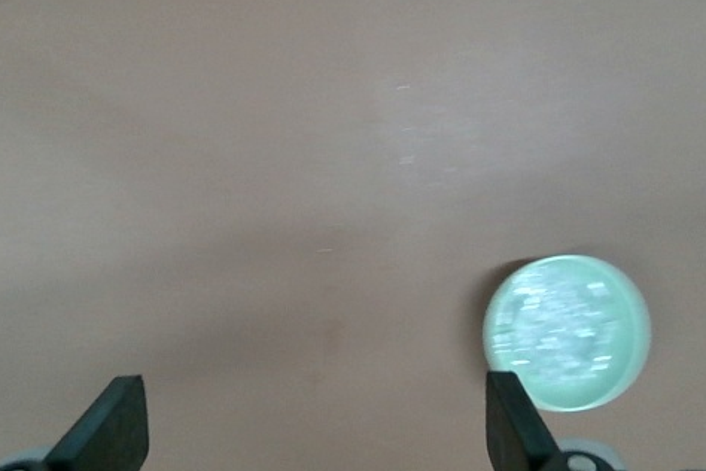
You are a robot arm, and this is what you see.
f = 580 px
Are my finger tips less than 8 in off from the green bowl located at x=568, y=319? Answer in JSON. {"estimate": false}
